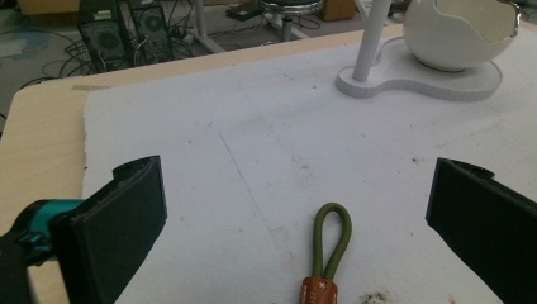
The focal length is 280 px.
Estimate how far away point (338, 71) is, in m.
0.398
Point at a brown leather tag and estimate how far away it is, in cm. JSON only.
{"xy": [319, 288], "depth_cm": 17.7}
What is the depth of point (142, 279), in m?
0.189
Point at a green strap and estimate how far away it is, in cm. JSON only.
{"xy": [332, 207], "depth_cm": 22.5}
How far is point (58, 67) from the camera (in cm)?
162.1
